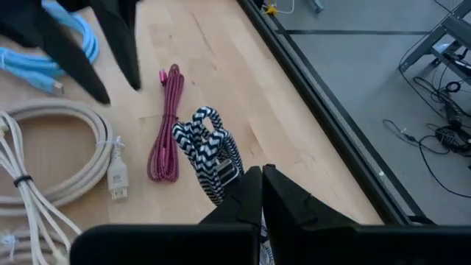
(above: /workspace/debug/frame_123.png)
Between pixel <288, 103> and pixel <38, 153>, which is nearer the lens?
pixel <38, 153>

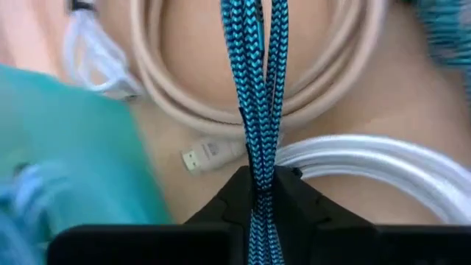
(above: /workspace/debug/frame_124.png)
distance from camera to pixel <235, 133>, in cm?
12.1

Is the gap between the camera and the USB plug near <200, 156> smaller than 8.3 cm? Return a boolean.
False

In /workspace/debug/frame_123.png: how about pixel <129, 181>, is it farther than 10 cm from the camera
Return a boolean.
True

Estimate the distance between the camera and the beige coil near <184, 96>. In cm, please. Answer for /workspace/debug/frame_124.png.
12.8

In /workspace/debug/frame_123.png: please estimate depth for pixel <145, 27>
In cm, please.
39.5

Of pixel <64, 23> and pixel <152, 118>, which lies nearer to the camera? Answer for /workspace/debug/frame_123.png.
pixel <152, 118>

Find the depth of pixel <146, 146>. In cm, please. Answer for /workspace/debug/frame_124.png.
15.3

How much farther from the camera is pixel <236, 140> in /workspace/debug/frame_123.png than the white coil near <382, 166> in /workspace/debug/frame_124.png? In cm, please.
21.1

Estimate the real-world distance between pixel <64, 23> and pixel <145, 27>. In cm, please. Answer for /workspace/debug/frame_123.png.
11.3

